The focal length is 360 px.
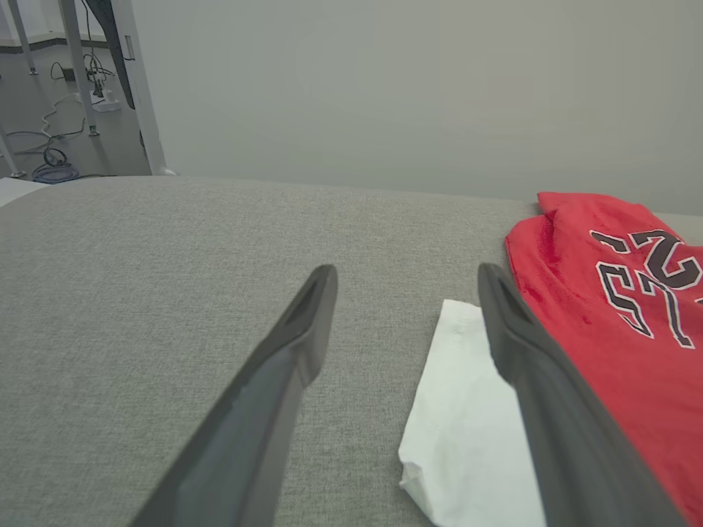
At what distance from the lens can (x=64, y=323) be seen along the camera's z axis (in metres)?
0.23

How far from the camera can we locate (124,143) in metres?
1.36

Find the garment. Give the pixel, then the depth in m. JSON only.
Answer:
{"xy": [678, 336], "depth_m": 0.242}

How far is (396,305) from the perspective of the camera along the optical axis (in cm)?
25.4

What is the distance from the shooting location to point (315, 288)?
0.10 metres

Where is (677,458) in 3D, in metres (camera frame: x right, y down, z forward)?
(0.176, 0.107, 0.172)

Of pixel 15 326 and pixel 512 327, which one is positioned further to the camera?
pixel 15 326

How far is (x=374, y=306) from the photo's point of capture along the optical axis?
252 mm

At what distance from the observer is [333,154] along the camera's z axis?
63.0cm

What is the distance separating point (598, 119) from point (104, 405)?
73.4 centimetres

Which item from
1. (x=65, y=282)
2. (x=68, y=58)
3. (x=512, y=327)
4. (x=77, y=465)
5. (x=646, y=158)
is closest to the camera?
(x=512, y=327)

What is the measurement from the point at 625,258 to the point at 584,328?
11.4 cm

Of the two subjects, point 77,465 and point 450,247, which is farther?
point 450,247

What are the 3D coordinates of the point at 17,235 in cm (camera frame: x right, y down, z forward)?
(-27.5, -2.3, 31.4)

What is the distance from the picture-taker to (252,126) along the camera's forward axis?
1.997ft

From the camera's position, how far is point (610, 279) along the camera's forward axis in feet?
0.91

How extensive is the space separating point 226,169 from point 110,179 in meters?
0.27

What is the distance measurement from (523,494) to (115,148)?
156.6 cm
